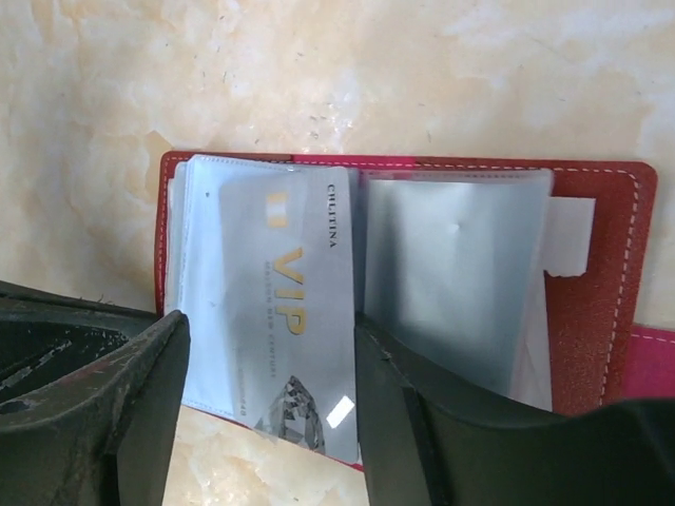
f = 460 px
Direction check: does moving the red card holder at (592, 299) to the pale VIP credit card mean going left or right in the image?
left
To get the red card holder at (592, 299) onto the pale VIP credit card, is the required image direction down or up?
up
